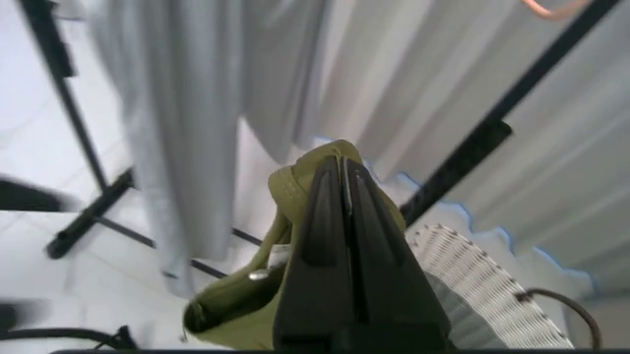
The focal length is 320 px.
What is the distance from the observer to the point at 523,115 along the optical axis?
954 mm

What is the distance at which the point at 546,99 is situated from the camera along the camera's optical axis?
90.1 centimetres

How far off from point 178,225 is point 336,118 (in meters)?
0.839

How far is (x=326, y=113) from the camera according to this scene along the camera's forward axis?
1.245 meters

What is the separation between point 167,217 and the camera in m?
0.514

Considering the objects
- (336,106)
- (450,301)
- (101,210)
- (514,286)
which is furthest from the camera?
(336,106)

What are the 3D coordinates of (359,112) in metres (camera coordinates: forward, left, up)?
(1.138, -0.166, 0.234)

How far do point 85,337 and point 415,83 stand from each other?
1112mm

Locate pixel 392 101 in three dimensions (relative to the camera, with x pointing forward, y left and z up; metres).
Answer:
(1.048, -0.260, 0.251)

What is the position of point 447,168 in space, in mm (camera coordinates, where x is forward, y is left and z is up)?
(479, -202, 15)

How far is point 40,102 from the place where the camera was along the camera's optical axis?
3.558 ft

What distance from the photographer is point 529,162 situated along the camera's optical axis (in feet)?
3.410

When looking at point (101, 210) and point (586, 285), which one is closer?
point (101, 210)

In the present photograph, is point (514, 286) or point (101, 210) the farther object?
point (101, 210)

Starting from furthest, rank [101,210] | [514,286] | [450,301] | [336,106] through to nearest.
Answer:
1. [336,106]
2. [101,210]
3. [450,301]
4. [514,286]

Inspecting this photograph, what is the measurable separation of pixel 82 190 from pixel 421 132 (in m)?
1.075

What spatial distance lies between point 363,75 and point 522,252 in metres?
0.946

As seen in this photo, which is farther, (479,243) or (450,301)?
(479,243)

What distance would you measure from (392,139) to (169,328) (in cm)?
90.3

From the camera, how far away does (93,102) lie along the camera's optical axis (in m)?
1.143

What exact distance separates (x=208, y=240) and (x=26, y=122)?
872 millimetres

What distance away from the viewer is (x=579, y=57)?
2.646ft

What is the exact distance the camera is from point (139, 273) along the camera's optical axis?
33.87 inches
